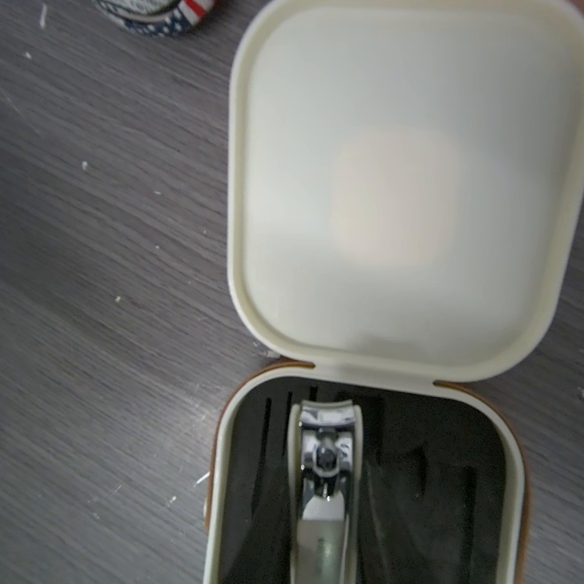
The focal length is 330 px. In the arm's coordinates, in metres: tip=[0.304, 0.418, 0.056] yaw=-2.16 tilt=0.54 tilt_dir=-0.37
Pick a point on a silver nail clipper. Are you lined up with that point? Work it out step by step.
Silver nail clipper: at (325, 427)
Where the gripper would land: (338, 480)
Gap right in the image ≈ -0.001 m
Gap up in the image ≈ 0.019 m
Image right, in the arm's axes = (cos(yaw), sin(yaw)) = (cos(-2.16), sin(-2.16)) = (-0.556, -0.831)
Image up, in the arm's axes = (-sin(yaw), cos(yaw)) = (0.831, -0.556)
Move = gap right × image right + gap up × image up = -0.001 × (-0.556, -0.831) + 0.019 × (0.831, -0.556) = (0.016, -0.010) m
New position = tip + move = (0.304, 0.418) + (0.016, -0.010) = (0.320, 0.408) m
Distance to move = √(0.016² + (-0.010)²) = 0.019 m
Lined up (within 0.02 m)? 0.019 < 0.02, so yes
